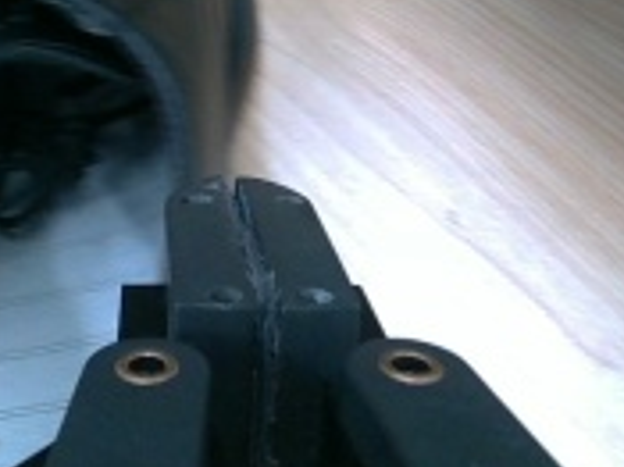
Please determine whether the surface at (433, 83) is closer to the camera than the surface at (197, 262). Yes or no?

No

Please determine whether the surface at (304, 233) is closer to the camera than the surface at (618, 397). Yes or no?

Yes

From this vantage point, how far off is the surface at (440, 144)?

Approximately 9.1 inches

